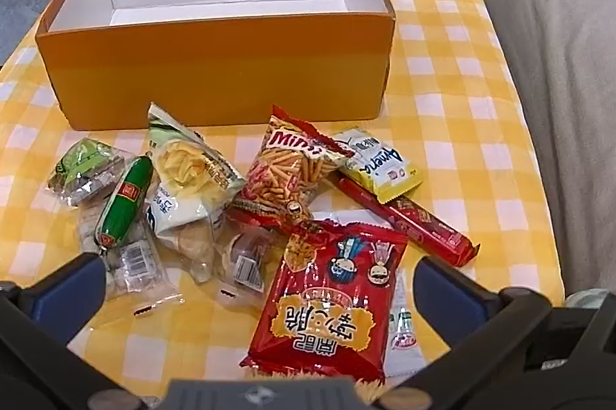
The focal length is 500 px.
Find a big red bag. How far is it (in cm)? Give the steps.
Location: (329, 299)
Edge pixels: (266, 291), (390, 310)
Apparent span = sqrt((390 - 266)^2 + (310 - 291)^2) = 125 px
Physical span ≈ 8.1 cm
Depth = focal length * physical span / apparent span = 500 * 8.1 / 125 = 32.4 cm
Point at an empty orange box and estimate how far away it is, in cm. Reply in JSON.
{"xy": [216, 67], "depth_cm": 40.2}
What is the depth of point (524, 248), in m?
0.354
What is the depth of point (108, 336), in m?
0.319
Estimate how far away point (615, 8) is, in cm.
59.7
